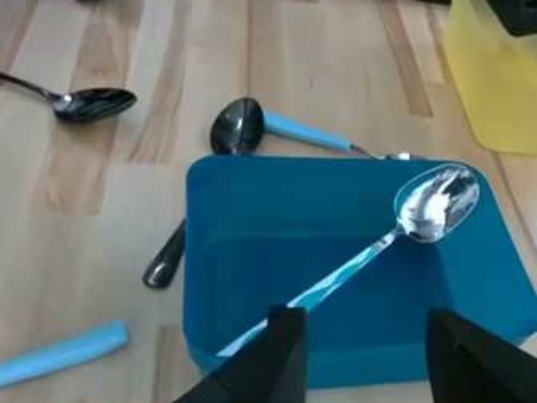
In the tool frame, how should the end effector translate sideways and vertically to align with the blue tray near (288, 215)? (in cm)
3.8 left, then 4.4 down
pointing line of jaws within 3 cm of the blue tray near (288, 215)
no
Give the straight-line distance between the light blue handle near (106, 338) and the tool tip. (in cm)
21.9
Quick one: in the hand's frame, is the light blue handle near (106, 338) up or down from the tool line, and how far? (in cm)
8.9 down
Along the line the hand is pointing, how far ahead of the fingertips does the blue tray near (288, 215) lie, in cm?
23.1
